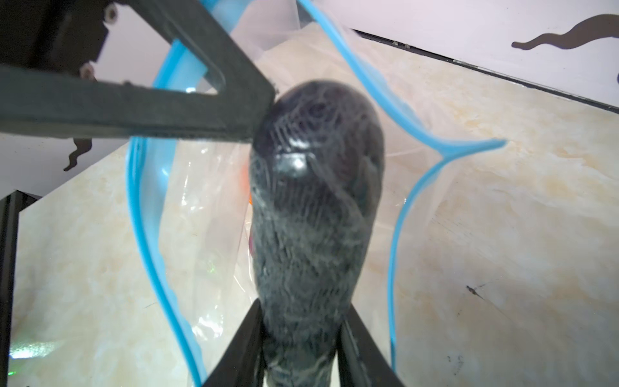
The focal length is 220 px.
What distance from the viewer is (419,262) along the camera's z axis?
0.715 ft

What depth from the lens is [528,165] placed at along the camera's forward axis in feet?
0.818

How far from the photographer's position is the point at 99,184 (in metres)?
0.374

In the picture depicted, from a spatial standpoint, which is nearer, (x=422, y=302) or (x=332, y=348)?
(x=332, y=348)

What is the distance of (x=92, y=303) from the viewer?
26.0 cm

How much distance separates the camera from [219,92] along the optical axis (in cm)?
6.1

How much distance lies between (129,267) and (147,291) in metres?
0.046

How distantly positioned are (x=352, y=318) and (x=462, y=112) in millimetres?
343

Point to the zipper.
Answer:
[143,218]

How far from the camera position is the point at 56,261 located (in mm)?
304

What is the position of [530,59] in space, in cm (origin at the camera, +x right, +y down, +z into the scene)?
(34.5, -17.4, 32.5)

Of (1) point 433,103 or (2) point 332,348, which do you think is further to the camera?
(1) point 433,103

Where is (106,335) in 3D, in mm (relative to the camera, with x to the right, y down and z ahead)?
(-212, 156, 237)

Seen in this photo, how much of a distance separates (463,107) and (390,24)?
0.837 feet

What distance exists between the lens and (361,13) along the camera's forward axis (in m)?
0.484

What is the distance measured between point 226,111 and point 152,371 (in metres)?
0.270

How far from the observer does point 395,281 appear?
0.213m

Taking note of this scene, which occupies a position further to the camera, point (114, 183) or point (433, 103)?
point (114, 183)
